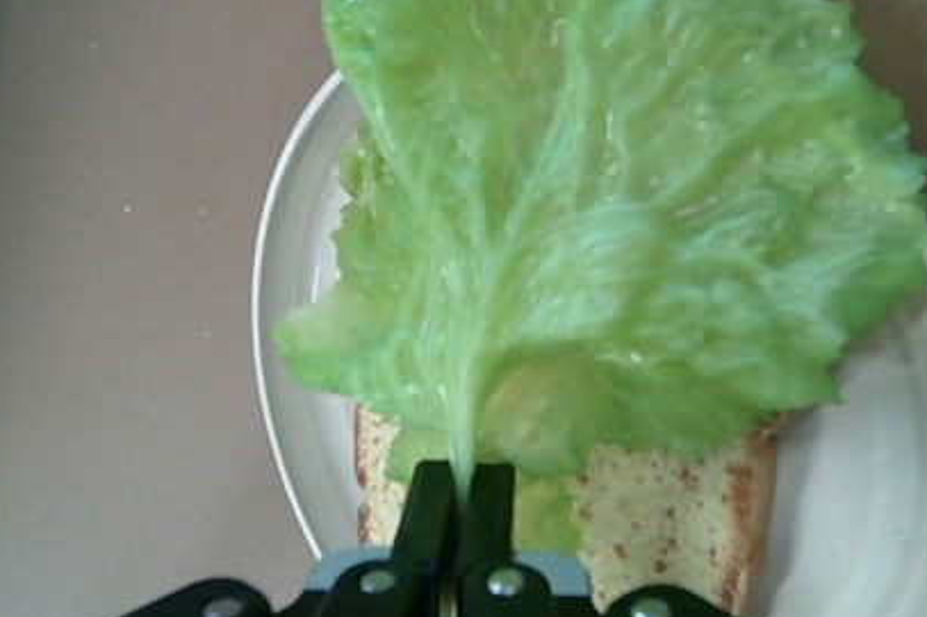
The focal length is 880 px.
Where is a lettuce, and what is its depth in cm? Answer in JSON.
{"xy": [629, 176], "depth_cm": 14.4}
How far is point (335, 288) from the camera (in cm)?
15.3
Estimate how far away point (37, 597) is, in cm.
45.8
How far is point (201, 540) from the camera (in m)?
0.349
